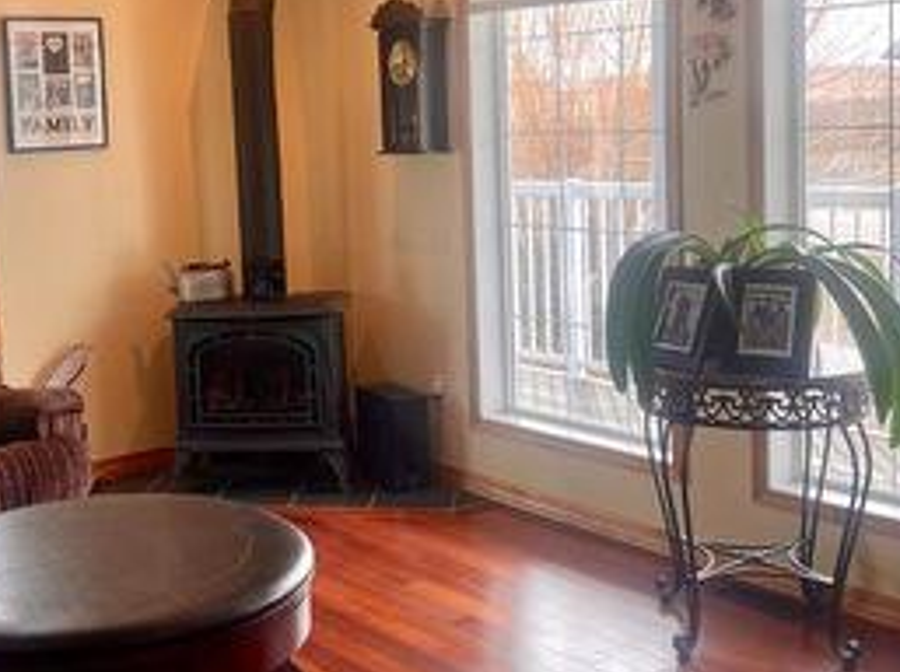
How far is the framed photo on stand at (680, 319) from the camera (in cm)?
334.6
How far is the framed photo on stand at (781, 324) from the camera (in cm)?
322.9
